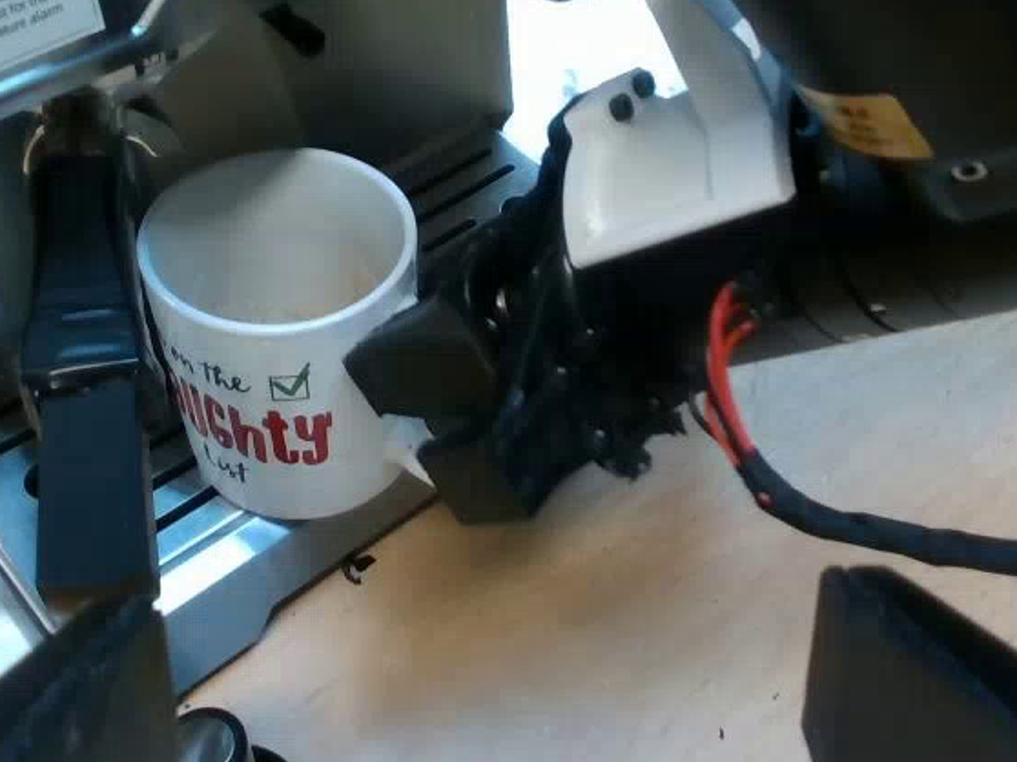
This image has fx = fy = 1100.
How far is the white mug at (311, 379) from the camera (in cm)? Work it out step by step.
True size ≈ 11.9 cm
Endpoints: (255, 155), (344, 510)
Apparent size = √((344 - 255)² + (510 - 155)²) = 366 px
Distance from the camera = focal length × true size / apparent size = 1100 × 11.9 / 366 = 35.8 cm
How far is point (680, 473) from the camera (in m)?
0.460
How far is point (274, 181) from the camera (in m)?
0.349
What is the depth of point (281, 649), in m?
0.405
